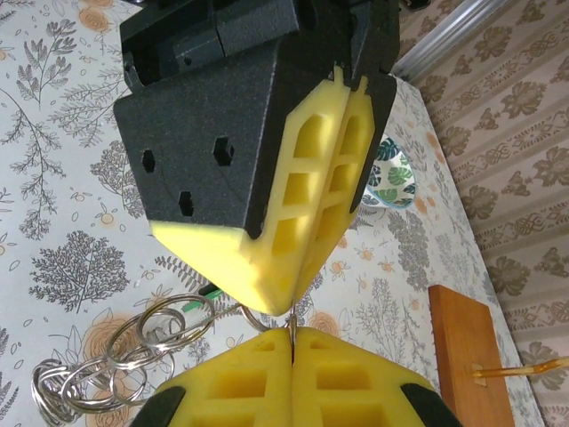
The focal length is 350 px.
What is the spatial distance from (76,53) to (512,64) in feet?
2.287

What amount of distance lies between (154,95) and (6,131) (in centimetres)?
26.3

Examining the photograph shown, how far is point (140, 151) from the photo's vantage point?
87 mm

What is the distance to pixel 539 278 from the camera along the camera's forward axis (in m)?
0.551

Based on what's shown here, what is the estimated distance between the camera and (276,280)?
8.5cm

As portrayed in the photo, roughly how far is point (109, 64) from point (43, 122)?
0.320ft

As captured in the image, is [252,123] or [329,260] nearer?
[252,123]

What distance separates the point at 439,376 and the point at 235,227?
44.7cm

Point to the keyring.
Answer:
(134, 351)

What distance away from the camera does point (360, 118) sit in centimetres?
8.8

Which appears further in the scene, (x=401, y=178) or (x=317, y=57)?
(x=401, y=178)

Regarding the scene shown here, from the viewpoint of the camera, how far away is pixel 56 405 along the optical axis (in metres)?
0.211

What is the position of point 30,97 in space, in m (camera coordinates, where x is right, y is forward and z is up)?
(-0.213, 0.284, 0.096)

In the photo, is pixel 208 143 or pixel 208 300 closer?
pixel 208 143

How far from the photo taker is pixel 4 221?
0.784 ft

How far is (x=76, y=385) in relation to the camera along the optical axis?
0.219 m

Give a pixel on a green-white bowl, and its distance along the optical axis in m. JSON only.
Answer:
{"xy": [391, 173], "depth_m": 0.494}

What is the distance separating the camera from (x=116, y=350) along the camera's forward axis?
0.798 feet

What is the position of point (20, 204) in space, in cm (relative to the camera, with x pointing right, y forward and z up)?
(-19.3, 24.9, 0.7)
